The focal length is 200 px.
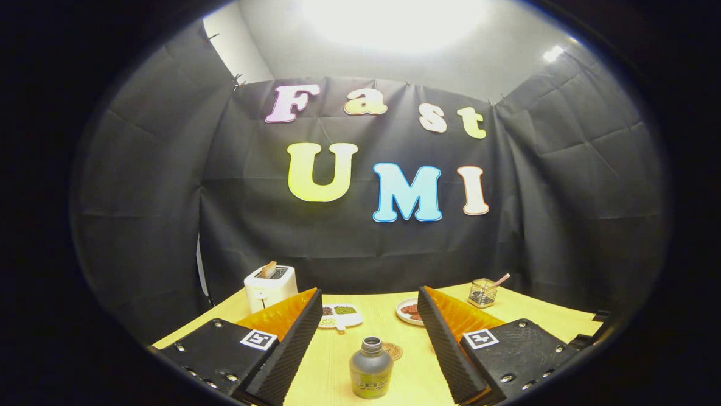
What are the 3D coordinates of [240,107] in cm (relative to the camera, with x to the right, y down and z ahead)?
(-65.2, -59.3, 80.5)

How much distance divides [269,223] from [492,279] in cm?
116.6

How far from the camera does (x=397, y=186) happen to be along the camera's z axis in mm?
840

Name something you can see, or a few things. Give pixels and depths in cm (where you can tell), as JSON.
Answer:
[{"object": "bottle", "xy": [372, 369]}, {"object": "table", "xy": [336, 375]}, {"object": "coaster", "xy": [394, 350], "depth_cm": 33.1}]

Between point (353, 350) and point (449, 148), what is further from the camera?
point (449, 148)

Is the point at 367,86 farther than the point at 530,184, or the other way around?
the point at 367,86

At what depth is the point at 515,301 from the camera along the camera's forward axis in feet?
1.549

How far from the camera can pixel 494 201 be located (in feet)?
3.009

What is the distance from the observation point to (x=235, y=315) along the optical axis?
426 mm

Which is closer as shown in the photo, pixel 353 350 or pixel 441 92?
pixel 353 350

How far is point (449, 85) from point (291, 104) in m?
1.025

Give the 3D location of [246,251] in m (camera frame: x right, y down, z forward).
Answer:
(-0.484, 0.227, 0.722)

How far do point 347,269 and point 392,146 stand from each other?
0.646 m

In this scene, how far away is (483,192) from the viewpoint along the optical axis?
2.993 ft

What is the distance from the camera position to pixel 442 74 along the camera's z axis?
1.047m

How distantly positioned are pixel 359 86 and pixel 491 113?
0.892m

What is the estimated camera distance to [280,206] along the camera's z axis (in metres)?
0.761

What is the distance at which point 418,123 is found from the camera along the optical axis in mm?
924
